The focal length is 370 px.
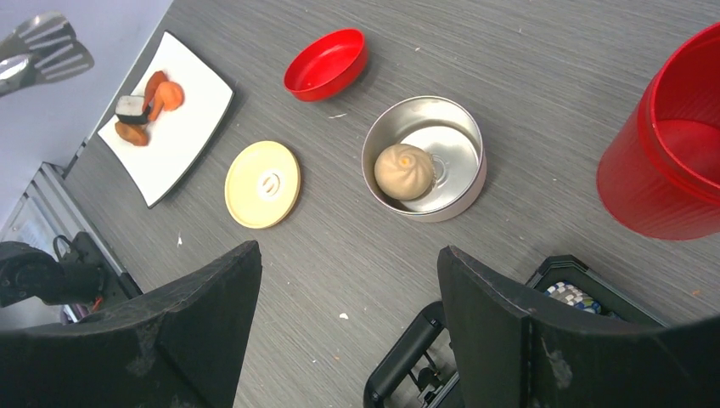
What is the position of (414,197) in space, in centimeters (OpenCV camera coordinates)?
(6.1, -1.1, 37.9)

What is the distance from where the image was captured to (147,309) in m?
0.080

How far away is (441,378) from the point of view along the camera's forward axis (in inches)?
13.26

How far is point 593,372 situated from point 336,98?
0.449 meters

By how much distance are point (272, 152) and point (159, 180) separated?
0.654ft

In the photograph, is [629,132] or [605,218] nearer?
[629,132]

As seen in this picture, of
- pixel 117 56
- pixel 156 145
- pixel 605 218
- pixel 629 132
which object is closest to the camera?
pixel 629 132

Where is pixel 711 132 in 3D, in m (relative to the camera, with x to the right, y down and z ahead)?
(0.295, -0.063, 0.301)

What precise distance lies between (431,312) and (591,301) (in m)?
0.134

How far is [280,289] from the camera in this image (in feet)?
1.479

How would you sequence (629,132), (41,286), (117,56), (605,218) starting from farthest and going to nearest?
(117,56)
(41,286)
(605,218)
(629,132)

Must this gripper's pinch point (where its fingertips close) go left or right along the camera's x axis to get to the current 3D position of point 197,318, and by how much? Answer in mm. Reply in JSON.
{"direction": "left", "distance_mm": 35}

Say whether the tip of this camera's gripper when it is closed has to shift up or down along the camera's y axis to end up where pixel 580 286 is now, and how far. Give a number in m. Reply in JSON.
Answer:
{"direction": "down", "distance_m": 0.042}

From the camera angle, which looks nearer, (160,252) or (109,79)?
(160,252)

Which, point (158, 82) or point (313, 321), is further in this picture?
point (158, 82)

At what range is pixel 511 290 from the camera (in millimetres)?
95

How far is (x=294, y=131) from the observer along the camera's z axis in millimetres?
484

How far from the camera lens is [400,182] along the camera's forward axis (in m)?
0.364

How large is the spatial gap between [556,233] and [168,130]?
1.807 ft

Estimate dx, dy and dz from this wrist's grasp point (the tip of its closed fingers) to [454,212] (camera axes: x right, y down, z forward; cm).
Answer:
(10.1, -1.4, 21.3)

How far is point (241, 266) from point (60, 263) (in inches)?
22.04

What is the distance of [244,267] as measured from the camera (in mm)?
127

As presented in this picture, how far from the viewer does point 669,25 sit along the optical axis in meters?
0.335

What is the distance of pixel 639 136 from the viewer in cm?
21.6

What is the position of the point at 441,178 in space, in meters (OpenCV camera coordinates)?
(0.092, -0.032, 0.391)

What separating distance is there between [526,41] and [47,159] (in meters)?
0.863

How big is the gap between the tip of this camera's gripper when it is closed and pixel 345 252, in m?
0.277
